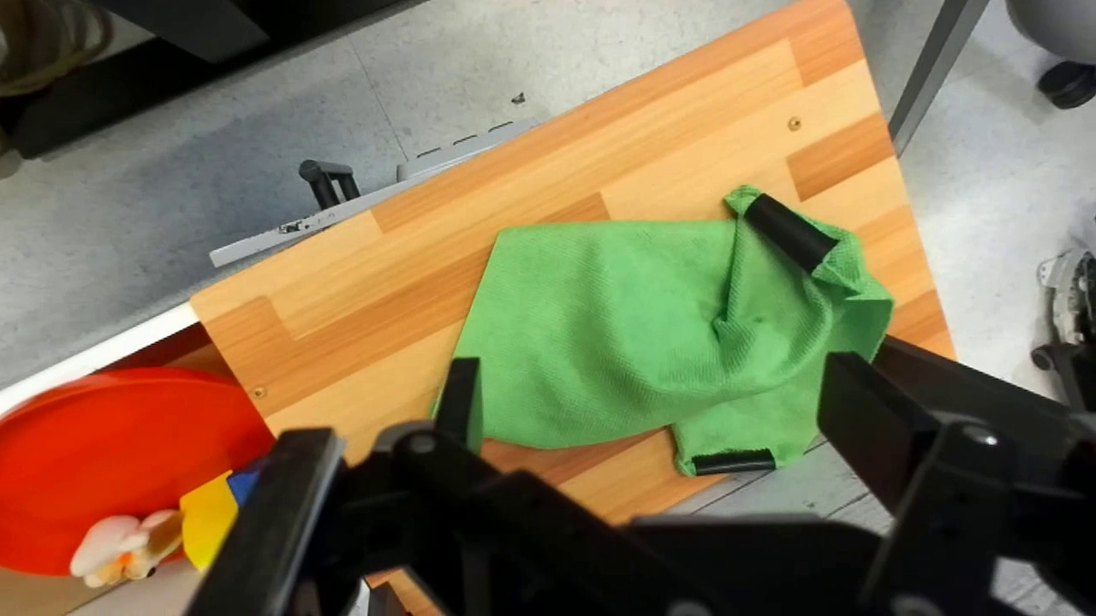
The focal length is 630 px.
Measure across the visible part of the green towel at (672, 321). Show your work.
Real size ≈ 14.4 cm
Edge pixels: (655, 221), (697, 455)
Size in the image = √((697 − 655)² + (455 − 221)²) = 238 px
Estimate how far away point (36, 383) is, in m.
0.338
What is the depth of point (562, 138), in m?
0.347
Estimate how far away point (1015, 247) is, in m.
1.044
